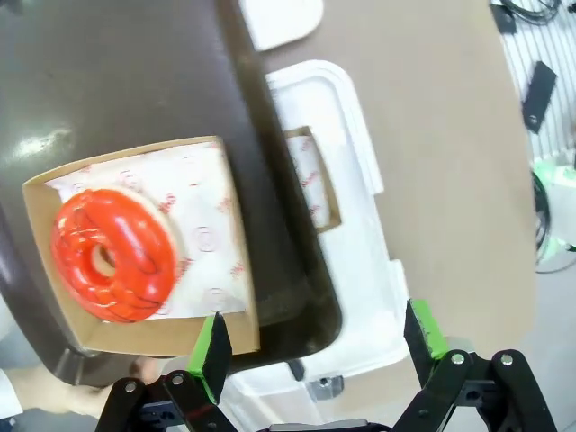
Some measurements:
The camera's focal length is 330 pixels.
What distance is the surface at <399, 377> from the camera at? 517 mm.
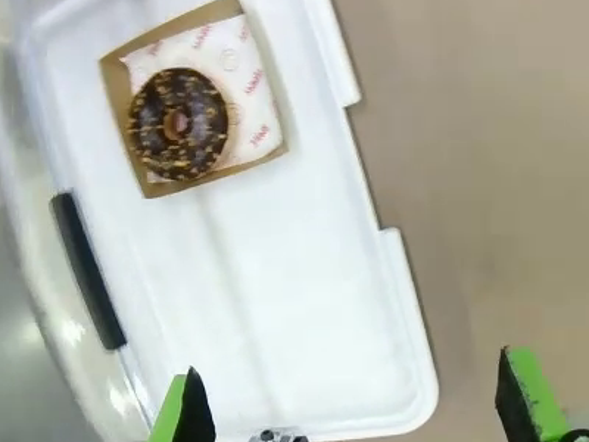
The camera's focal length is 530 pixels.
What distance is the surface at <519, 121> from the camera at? 376 mm.
